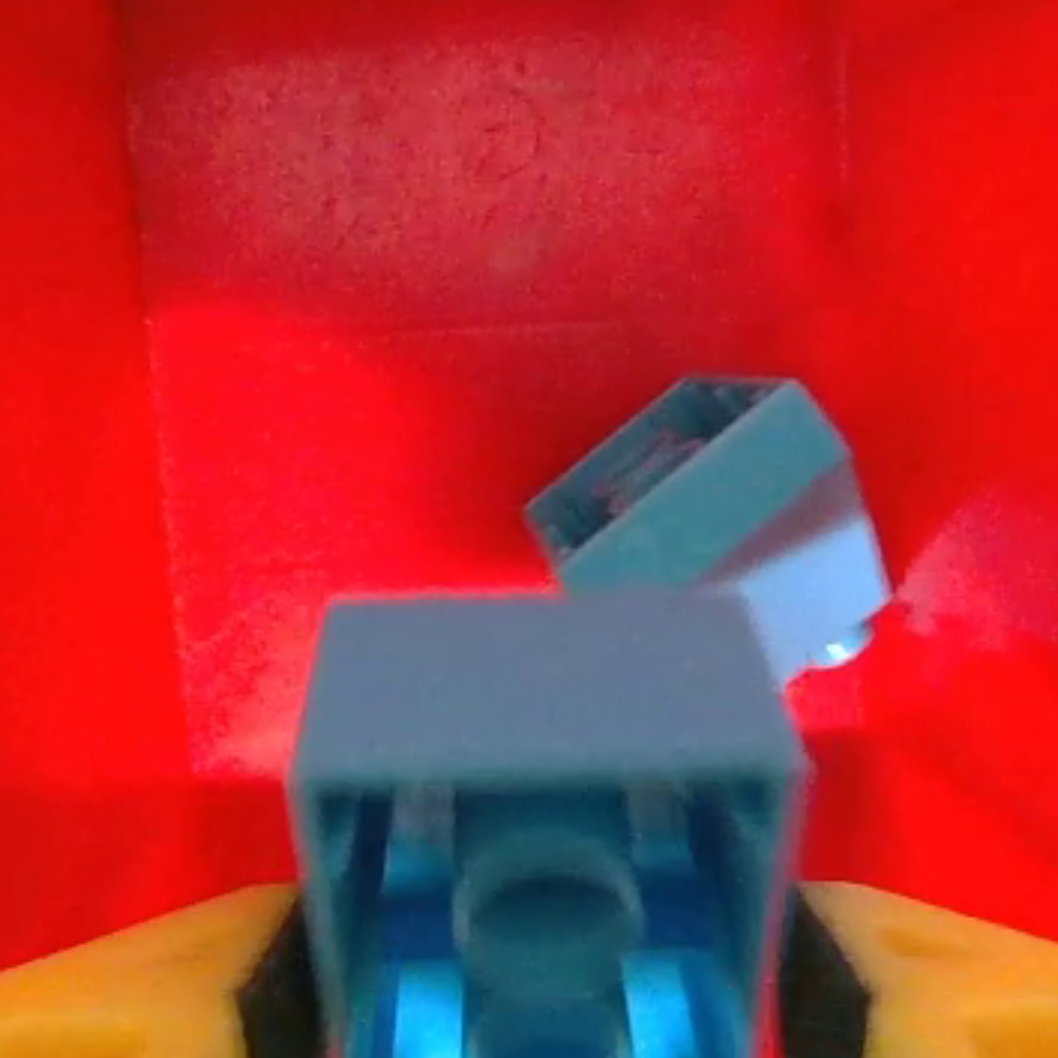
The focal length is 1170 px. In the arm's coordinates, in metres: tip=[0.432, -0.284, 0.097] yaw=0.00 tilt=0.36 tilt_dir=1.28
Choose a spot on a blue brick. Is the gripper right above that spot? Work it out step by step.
Blue brick: pixel (549, 723)
Going straight down, the gripper lands at: (554, 938)
Gap right in the picture ≈ -0.001 m
Gap up in the picture ≈ 0.022 m
Picture right, in the arm's axes = (cos(yaw), sin(yaw)) = (cos(0.00), sin(0.00)) = (1.000, 0.000)
Picture up, in the arm's axes = (-sin(yaw), cos(yaw)) = (0.000, 1.000)
Move = gap right × picture right + gap up × picture up = -0.001 × (1.000, 0.000) + 0.022 × (0.000, 1.000) = (-0.001, 0.022) m
Goal = tip + move = (0.432, -0.284) + (-0.001, 0.022) = (0.431, -0.262) m
Distance to move = √((-0.001)² + 0.022²) = 0.022 m
Lined up (within 0.02 m)? 0.022 ≥ 0.02, so no
